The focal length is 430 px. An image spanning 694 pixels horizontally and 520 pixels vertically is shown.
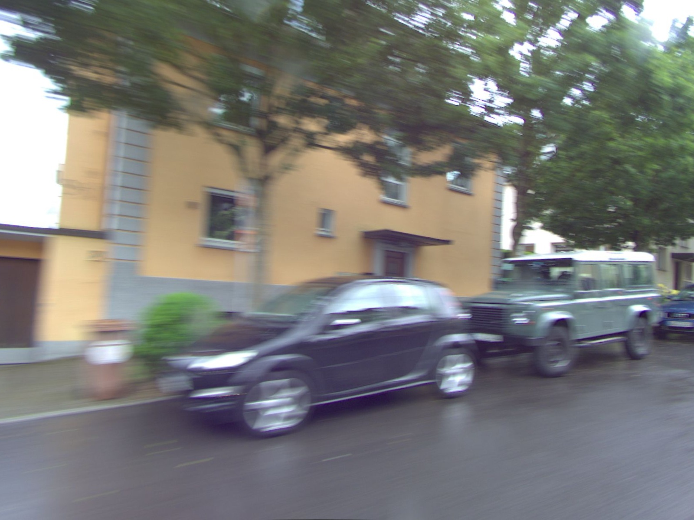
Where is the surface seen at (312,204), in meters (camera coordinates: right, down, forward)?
(-0.95, -1.45, 11.47)

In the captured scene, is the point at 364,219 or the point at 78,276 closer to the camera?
the point at 78,276

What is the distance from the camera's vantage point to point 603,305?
7.83 metres

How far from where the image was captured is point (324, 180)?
11672 millimetres

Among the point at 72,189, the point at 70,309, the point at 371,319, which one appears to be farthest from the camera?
the point at 72,189

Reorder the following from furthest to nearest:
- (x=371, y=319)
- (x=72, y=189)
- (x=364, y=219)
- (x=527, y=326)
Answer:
(x=364, y=219) > (x=72, y=189) > (x=527, y=326) > (x=371, y=319)

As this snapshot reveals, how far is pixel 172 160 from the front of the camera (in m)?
9.30

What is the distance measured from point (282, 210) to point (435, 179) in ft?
19.3

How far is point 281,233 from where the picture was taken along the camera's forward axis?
10.9m

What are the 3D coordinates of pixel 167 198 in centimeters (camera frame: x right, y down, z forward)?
(-398, -131, 927)

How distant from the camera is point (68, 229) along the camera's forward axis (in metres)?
8.10

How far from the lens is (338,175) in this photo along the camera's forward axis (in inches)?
471

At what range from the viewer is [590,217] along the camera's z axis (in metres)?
14.0

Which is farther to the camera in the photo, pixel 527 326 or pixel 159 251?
pixel 159 251

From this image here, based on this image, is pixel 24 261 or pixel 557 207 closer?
pixel 24 261

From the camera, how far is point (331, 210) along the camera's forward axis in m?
11.8

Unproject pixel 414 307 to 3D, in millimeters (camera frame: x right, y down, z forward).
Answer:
(886, 614, 5738)

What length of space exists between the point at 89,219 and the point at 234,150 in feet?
15.9

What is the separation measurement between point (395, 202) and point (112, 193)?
310 inches

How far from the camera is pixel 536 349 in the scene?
661 centimetres

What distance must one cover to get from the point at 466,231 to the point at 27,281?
42.1ft

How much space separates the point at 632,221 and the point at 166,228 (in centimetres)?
1341

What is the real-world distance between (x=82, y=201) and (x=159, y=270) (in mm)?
2215
